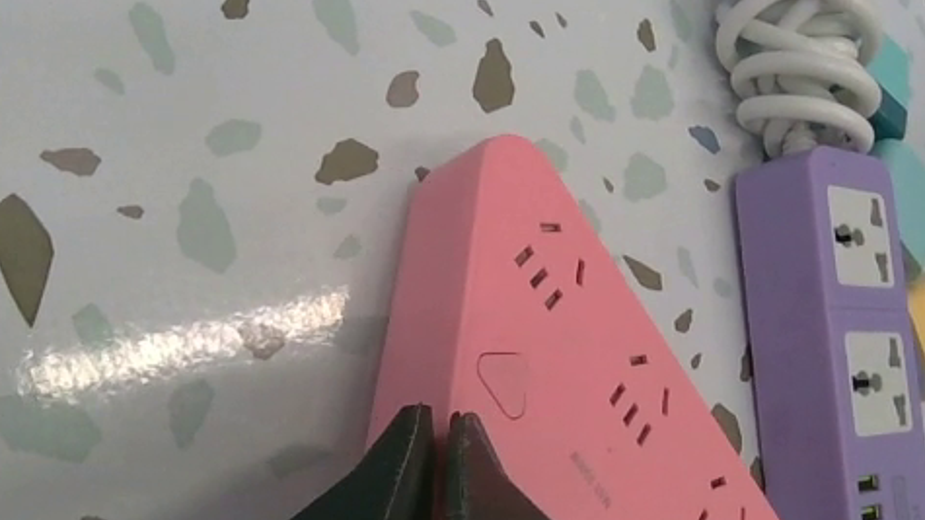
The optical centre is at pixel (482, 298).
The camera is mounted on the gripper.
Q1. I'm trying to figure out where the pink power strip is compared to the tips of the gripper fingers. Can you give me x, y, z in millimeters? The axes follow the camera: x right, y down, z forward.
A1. (17, -18, 23)

